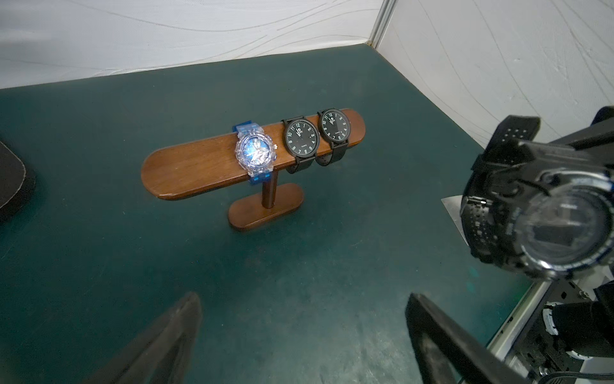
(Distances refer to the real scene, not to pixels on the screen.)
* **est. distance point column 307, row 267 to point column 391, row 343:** 5.6 inches
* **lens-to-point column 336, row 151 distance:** 10.0 inches
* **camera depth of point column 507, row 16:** 18.6 inches
